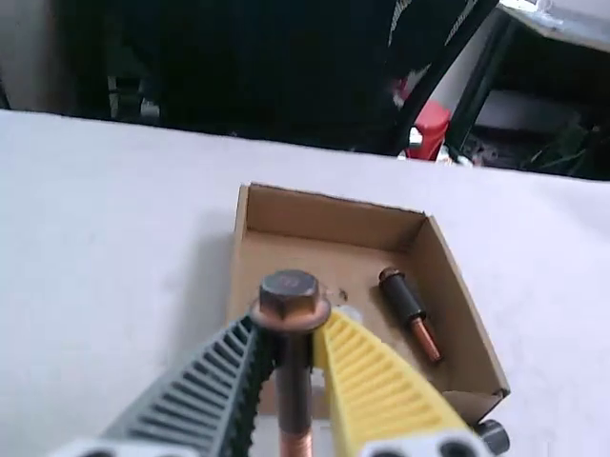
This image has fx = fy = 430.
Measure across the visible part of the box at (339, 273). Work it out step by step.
Real span ≈ 16.2 cm
Endpoints: (235, 229), (487, 335)
Span in pixels = √((487 − 235)² + (335 − 229)²) = 273 px
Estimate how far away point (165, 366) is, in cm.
23.6
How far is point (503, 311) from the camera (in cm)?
33.4
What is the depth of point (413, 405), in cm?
8.5
